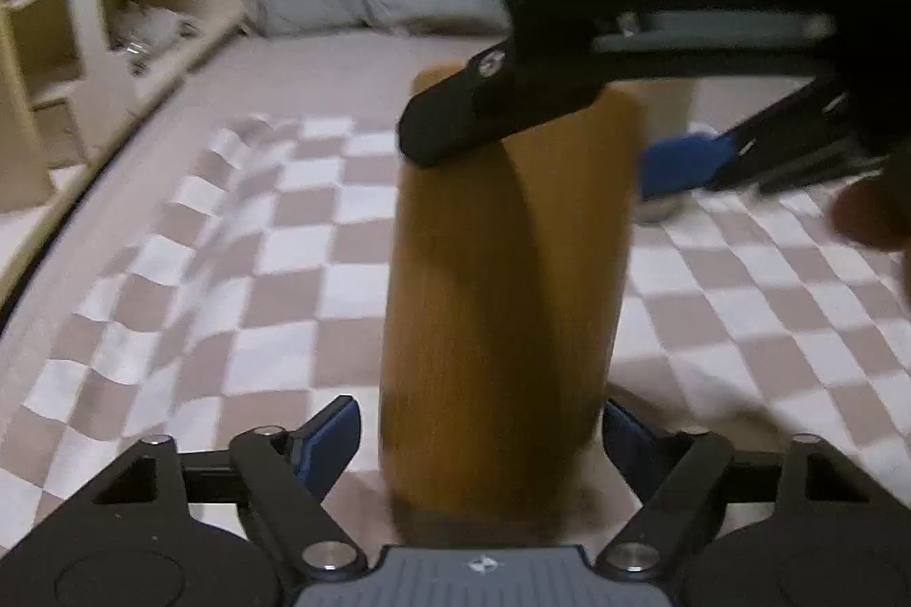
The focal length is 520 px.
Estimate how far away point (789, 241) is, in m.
0.307
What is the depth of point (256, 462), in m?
0.085
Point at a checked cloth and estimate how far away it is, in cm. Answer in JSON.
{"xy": [221, 265], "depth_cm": 26.6}
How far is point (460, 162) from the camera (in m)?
0.112
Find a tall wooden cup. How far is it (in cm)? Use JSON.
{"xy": [503, 280], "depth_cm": 11.4}
